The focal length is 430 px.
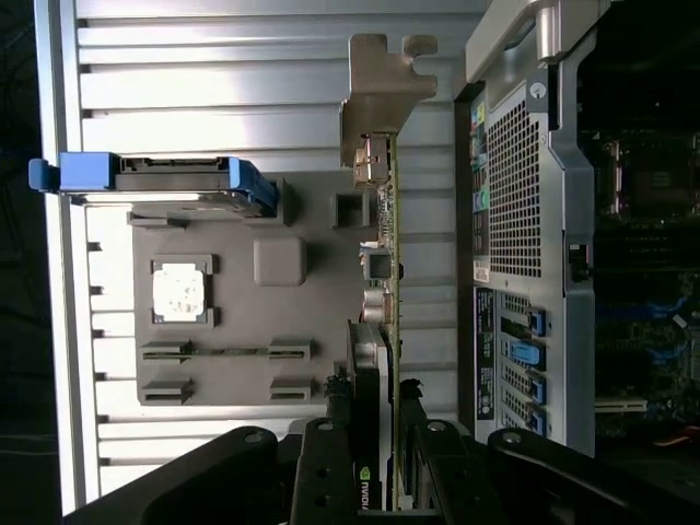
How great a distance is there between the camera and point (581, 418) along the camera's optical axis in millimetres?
229

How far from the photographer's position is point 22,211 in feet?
4.063

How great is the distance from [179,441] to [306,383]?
13.6 centimetres

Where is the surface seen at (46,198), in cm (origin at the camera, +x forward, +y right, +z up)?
(38.5, -27.3, 6.3)

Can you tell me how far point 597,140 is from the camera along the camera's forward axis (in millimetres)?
372

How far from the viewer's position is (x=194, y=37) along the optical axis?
0.383 meters

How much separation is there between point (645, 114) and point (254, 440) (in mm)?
429

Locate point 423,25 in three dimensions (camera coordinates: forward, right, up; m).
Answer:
(0.382, 0.067, 0.217)

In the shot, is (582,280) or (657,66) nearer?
(582,280)

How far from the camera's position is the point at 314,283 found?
38.8 centimetres

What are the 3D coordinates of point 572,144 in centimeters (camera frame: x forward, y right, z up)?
(23.7, 12.4, 6.8)

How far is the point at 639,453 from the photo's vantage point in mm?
367

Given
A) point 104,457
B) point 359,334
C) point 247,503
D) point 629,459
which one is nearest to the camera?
point 247,503

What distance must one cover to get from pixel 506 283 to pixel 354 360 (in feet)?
0.640

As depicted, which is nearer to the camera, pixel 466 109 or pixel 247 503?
pixel 247 503

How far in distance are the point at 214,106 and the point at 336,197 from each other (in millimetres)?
147

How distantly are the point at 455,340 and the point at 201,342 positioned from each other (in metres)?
0.230

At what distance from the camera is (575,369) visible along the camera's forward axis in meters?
0.228

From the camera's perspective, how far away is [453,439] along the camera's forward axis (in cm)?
10.1

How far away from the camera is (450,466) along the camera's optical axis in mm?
88

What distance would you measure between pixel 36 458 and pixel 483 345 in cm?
146.9

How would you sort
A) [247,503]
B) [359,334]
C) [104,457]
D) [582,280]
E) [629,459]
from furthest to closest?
[104,457] → [629,459] → [582,280] → [359,334] → [247,503]

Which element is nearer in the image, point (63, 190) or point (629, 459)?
point (63, 190)
